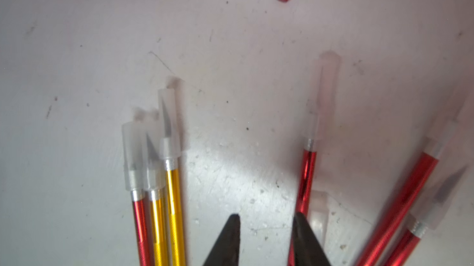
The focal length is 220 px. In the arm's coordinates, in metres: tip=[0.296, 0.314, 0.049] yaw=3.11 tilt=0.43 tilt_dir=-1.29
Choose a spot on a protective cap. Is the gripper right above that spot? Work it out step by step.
Protective cap: at (168, 137)
Where the gripper would land: (278, 185)
Error right in the image ≈ -0.071 m
Error up in the image ≈ 0.027 m
Image right, in the arm's axes = (cos(yaw), sin(yaw)) = (cos(3.11), sin(3.11)) = (-1.000, 0.032)
Image up, in the arm's axes = (-sin(yaw), cos(yaw)) = (-0.032, -1.000)
Move = error right · image right + error up · image up = -0.071 · (-1.000, 0.032) + 0.027 · (-0.032, -1.000) = (0.070, -0.029) m
New position = tip + move = (0.296, 0.314) + (0.070, -0.029) = (0.366, 0.285) m
Distance to move = √(0.070² + (-0.029)²) = 0.076 m
Lined up (within 0.02 m)? 0.076 ≥ 0.02, so no
